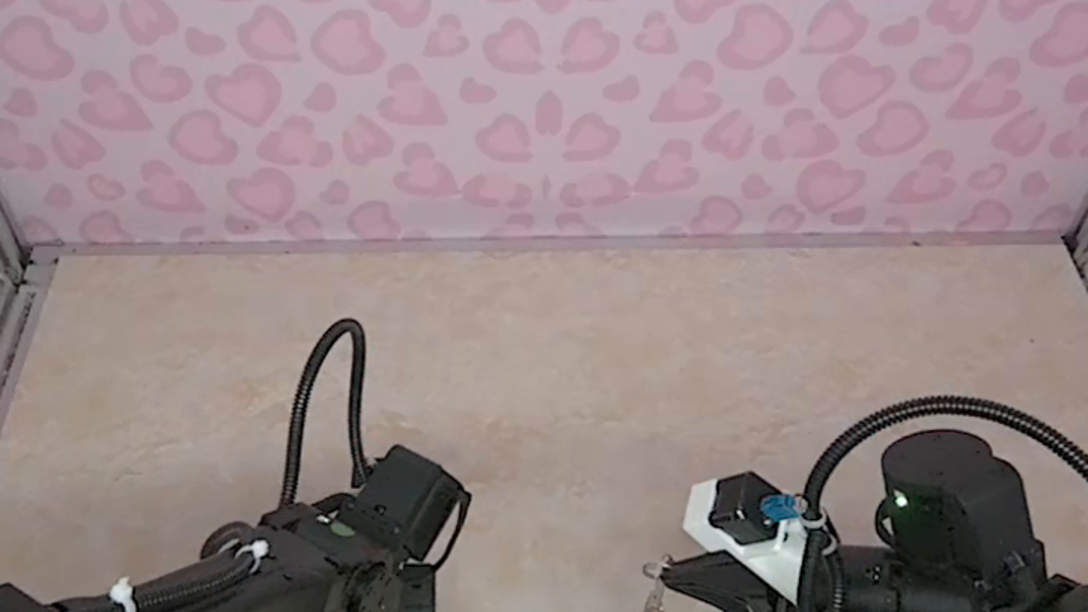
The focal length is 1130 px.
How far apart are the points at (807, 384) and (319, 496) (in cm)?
56.9
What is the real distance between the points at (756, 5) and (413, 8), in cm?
31.7
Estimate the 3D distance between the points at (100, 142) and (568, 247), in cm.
50.1
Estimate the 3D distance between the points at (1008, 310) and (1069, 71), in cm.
24.6
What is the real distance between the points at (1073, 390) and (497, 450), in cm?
57.3
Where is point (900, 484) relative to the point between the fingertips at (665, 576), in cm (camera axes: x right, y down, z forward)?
10.4, -7.8, -14.0
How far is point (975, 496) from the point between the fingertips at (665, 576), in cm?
22.8
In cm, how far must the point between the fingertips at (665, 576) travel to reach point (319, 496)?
23.4
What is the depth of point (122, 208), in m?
1.218
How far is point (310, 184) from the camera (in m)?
1.202
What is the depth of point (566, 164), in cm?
118.3
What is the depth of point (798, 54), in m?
1.083
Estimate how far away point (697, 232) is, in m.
1.255
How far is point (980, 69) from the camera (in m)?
1.094
